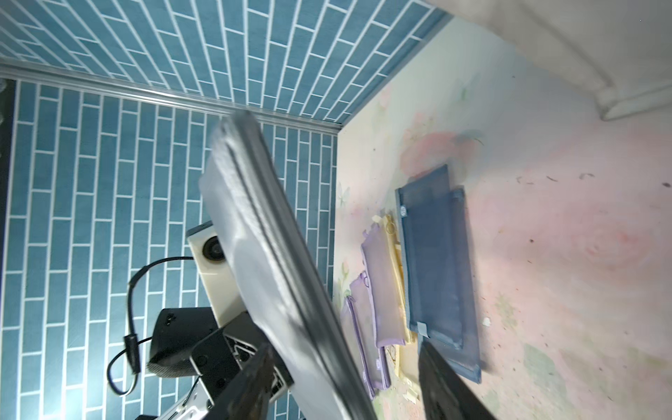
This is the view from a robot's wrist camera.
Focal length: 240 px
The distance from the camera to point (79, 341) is 61 cm.
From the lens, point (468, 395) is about 7 cm away.
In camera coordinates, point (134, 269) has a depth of 65 cm.
